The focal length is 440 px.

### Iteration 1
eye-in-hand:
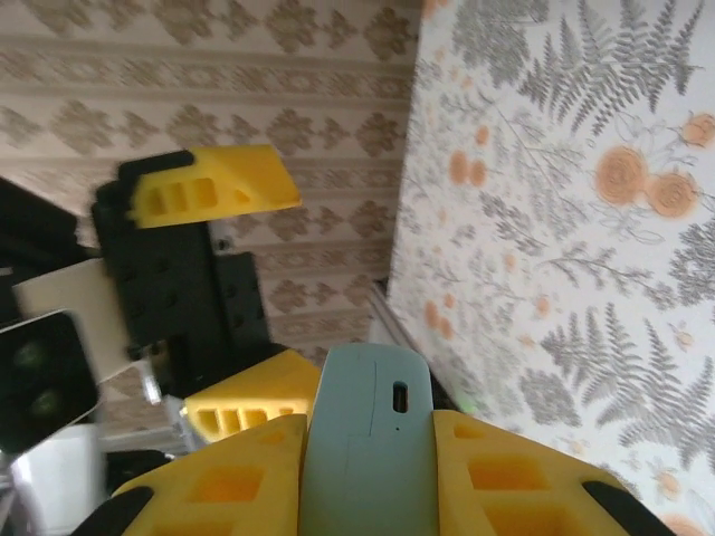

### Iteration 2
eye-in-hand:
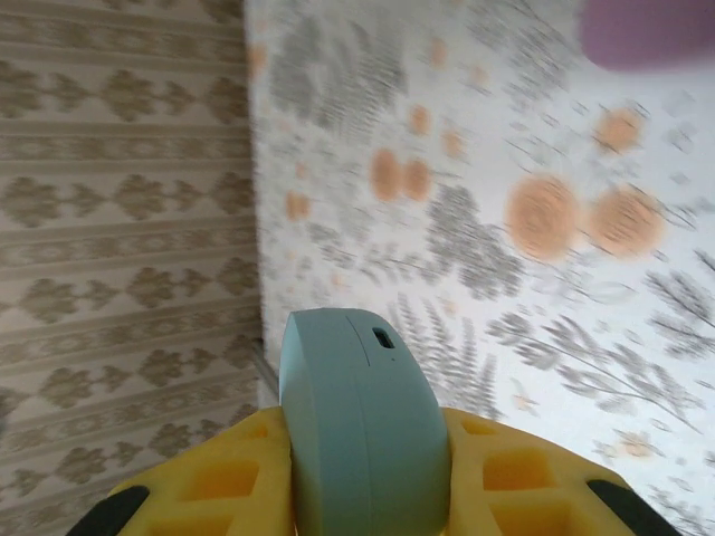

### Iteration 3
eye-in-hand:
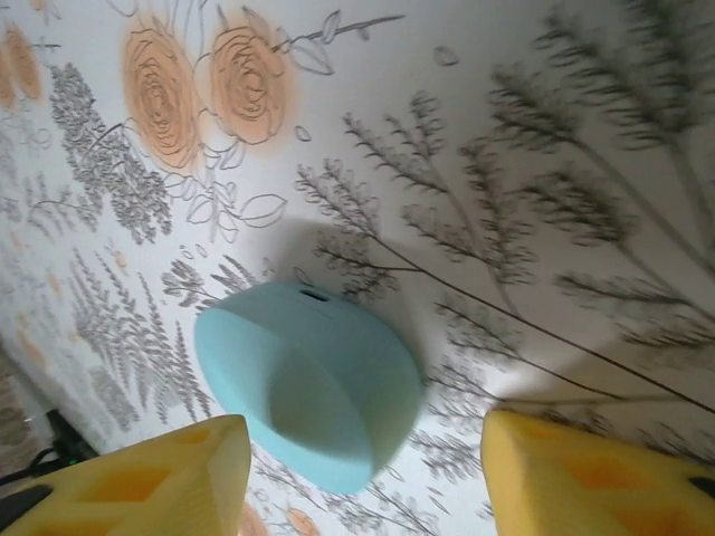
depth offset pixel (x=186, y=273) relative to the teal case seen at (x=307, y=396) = 6.8 centimetres
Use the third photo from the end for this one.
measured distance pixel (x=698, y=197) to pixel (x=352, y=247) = 55.2 centimetres
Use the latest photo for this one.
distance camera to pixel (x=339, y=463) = 9.1 centimetres
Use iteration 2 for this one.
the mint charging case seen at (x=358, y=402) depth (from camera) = 7.3 centimetres
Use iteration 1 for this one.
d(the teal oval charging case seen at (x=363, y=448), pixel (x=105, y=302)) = 16.0 centimetres
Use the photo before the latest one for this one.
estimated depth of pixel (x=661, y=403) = 17.7 centimetres
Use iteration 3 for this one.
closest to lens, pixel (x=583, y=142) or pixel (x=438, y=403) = pixel (x=583, y=142)
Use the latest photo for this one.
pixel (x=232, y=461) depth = 8.4 centimetres
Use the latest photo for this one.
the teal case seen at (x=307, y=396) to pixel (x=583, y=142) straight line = 6.7 centimetres
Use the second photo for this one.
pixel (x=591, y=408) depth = 20.6 centimetres
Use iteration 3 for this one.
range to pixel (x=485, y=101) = 7.0 centimetres
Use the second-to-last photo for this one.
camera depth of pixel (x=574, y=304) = 20.7 centimetres
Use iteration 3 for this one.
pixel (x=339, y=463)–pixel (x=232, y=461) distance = 2.2 centimetres
